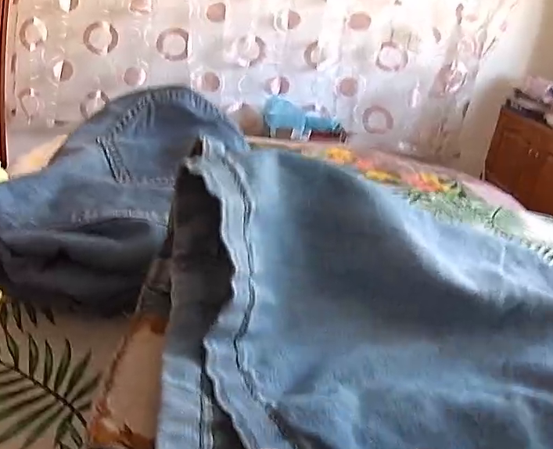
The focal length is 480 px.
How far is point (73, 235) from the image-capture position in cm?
22.1

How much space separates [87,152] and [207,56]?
178.5 centimetres

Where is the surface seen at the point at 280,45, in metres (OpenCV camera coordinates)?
(-0.004, -0.780, 2.004)

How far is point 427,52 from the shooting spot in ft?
6.770

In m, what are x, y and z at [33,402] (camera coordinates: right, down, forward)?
(-0.111, 0.071, 0.186)

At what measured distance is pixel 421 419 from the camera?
146 mm

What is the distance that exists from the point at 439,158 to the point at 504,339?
7.302 ft

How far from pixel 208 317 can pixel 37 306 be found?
0.142 meters

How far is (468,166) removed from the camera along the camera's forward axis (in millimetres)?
2314

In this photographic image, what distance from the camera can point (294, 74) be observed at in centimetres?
206.8

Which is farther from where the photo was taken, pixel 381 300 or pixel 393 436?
pixel 381 300

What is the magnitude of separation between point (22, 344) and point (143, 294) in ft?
0.284

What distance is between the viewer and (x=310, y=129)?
2.060 metres

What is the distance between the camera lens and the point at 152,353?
16.3cm

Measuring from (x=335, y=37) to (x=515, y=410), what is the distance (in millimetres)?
2078

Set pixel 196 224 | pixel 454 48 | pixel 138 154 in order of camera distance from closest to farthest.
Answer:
pixel 196 224 < pixel 138 154 < pixel 454 48

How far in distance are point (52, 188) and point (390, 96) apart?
207.7cm

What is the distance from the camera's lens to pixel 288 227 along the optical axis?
0.204 meters

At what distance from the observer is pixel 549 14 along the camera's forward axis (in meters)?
2.010

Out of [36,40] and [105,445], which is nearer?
[105,445]

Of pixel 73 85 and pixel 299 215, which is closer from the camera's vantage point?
pixel 299 215

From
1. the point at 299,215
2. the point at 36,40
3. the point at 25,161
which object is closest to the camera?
the point at 299,215

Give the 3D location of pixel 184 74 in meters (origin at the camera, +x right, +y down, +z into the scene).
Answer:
(-0.396, -0.651, 1.983)
